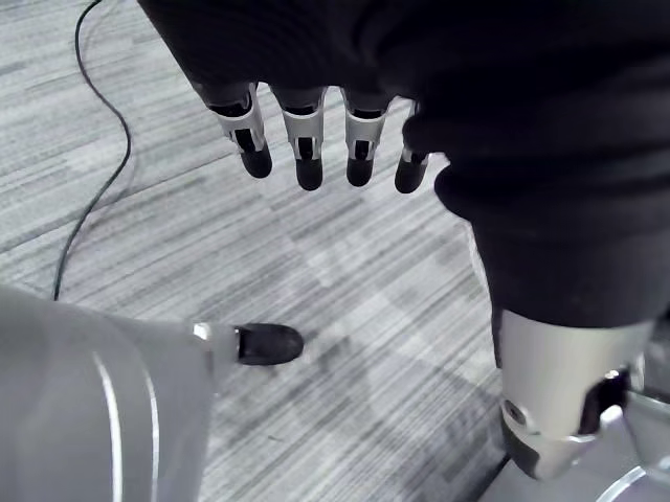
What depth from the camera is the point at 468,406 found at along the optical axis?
0.596m

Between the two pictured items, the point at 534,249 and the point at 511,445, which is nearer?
the point at 534,249

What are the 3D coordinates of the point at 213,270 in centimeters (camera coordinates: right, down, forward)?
(-22.3, 1.9, 53.9)

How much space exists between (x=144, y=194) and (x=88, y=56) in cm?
29.2

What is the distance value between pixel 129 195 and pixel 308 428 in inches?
19.41

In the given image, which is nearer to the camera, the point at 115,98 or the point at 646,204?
the point at 646,204

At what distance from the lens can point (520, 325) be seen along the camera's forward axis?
68 mm

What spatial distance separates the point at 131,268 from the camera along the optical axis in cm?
50.7

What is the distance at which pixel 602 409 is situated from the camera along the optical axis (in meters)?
0.091

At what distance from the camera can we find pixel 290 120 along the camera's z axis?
15.4 cm

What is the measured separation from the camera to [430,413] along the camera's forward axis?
1.880 ft

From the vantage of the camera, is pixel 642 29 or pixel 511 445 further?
pixel 511 445

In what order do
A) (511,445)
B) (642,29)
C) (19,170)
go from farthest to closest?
(19,170) → (511,445) → (642,29)

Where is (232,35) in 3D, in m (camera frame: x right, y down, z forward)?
(-0.021, -0.043, 0.060)

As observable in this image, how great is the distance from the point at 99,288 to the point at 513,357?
0.587m

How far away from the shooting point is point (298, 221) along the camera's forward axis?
60.3 centimetres

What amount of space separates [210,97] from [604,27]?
0.111m

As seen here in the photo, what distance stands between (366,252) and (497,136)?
1.904 ft

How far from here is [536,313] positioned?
5.9 centimetres

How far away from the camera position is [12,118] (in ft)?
1.683

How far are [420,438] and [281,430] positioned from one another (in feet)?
0.807

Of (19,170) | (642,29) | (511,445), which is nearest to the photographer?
(642,29)

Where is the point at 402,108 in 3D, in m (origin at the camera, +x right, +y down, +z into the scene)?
(0.139, -0.355, 0.739)
